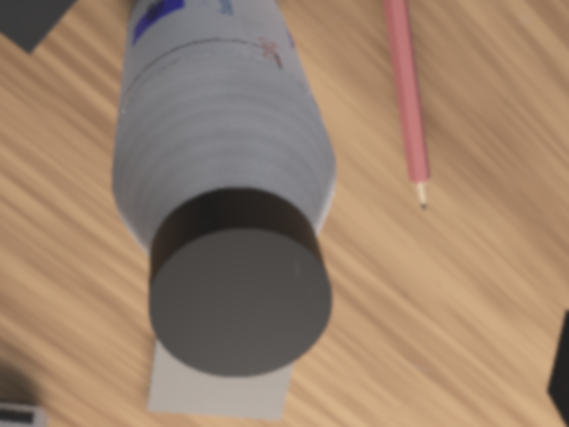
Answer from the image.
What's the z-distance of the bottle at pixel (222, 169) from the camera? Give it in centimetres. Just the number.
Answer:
14.9
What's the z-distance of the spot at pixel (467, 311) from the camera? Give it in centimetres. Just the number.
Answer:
32.3
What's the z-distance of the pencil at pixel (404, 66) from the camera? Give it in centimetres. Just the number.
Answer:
26.1
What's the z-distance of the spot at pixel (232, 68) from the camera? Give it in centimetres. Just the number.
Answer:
16.7
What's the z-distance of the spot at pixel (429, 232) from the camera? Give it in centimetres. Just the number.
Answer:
30.2
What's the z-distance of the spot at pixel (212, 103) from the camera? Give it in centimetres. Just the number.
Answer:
15.9
